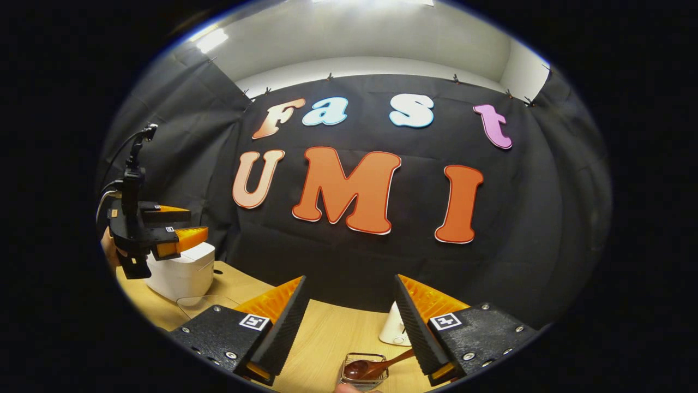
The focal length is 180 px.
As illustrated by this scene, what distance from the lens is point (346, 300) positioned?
0.574 m

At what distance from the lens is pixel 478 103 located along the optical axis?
62.4 cm

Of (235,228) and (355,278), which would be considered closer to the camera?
(355,278)

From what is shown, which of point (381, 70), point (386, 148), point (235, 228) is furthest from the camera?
point (381, 70)

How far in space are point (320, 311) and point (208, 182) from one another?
3.344 ft

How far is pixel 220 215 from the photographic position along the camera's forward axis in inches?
31.14

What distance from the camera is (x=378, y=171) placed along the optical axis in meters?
0.585

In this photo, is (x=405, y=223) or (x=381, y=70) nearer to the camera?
(x=405, y=223)

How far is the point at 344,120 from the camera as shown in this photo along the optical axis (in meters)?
0.689

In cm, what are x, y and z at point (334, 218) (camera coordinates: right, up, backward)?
(-5.9, -7.2, -58.8)

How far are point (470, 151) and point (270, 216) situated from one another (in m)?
0.853

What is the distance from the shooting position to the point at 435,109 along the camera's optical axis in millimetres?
638

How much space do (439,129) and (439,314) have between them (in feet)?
2.401

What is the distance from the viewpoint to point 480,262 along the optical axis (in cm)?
47.7

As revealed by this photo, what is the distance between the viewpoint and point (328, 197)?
23.71 inches

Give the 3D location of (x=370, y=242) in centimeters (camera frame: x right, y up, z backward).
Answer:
(6.3, -16.1, -56.3)

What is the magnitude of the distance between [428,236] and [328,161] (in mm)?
466
